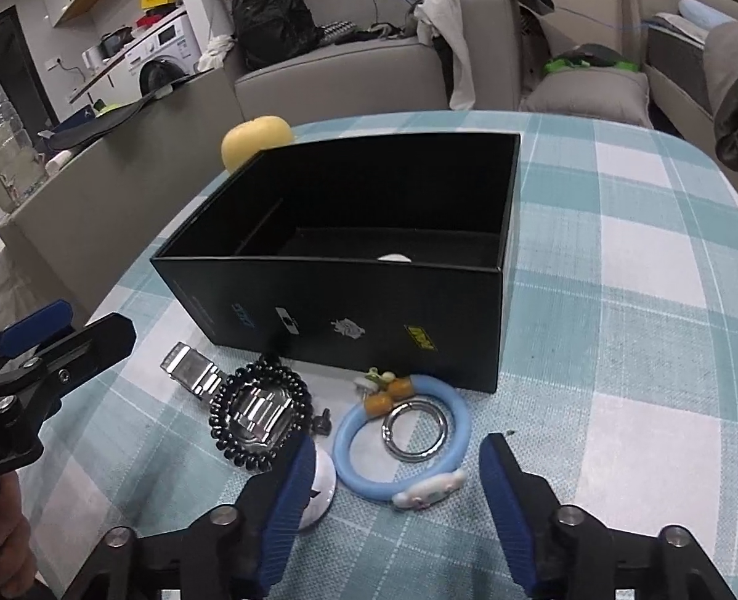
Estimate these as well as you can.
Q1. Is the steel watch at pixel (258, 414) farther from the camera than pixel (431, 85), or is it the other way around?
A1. pixel (431, 85)

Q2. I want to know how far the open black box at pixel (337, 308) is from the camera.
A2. 15.2 cm

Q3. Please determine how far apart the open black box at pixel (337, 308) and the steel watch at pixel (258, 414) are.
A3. 6.3 cm

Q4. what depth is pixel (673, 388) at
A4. 13.4 cm

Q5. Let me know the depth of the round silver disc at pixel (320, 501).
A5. 14.2 cm

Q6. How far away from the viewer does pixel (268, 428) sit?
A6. 15.9 cm

